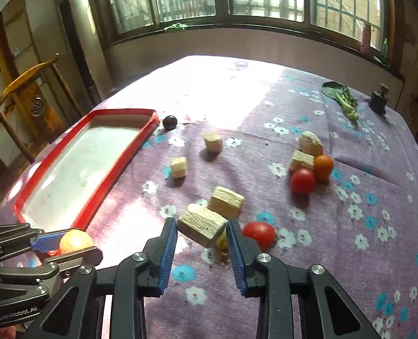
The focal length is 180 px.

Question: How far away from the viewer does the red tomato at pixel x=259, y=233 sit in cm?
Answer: 16.0 cm

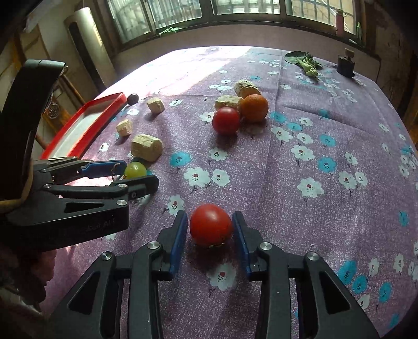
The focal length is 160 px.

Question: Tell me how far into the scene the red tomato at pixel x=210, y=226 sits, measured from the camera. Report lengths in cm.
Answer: 10.1 cm

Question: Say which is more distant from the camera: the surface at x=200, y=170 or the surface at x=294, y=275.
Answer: The surface at x=200, y=170

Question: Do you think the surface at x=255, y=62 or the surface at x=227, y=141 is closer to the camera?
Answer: The surface at x=227, y=141

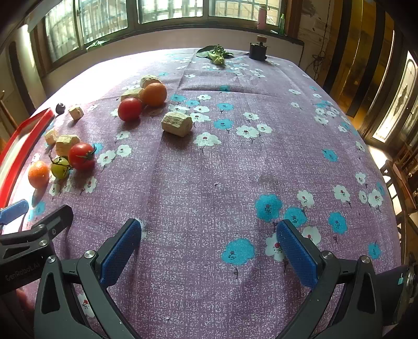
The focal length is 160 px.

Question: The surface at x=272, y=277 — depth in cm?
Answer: 8.7 cm

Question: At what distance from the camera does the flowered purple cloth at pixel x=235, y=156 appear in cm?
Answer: 15.3 cm

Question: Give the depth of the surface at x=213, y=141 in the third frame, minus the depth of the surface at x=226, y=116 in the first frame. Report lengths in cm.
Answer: -17.2 cm

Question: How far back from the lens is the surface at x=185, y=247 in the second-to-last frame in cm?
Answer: 12.0 cm

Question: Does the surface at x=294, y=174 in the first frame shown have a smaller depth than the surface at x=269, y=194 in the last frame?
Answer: No

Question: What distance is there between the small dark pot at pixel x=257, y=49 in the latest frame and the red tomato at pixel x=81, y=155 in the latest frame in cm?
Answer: 54.6 cm

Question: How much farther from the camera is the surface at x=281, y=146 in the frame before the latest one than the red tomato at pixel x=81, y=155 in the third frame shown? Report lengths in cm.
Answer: 3.5 cm

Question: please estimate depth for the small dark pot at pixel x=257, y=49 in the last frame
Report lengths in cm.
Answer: 38.5 cm

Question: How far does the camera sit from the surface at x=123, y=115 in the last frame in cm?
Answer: 17.5 cm

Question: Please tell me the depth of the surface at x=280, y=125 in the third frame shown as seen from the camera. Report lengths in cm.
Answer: 18.8 cm

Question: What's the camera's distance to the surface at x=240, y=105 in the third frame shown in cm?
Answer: 21.2 cm

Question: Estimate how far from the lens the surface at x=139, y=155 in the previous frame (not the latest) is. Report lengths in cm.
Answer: 17.9 cm

